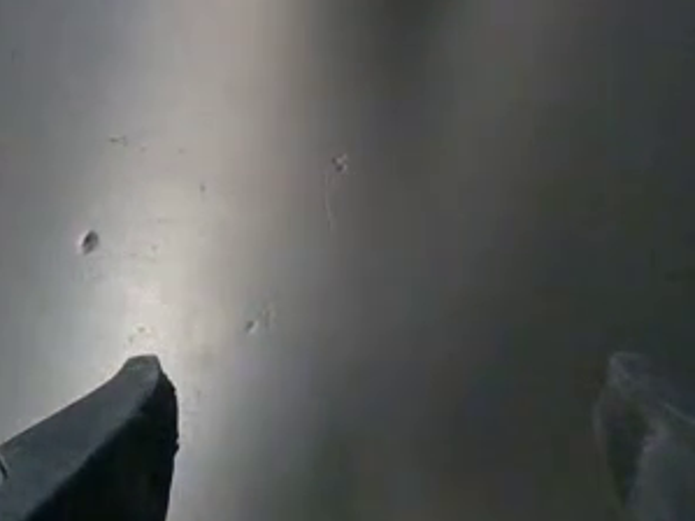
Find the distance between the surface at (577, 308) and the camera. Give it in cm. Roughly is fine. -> 22 centimetres
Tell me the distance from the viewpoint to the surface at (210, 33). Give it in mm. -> 234 millimetres
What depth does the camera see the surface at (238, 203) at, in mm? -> 223 millimetres
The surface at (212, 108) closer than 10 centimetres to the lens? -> no
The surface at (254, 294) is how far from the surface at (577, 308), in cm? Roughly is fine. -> 9 centimetres
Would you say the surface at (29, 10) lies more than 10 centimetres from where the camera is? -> yes
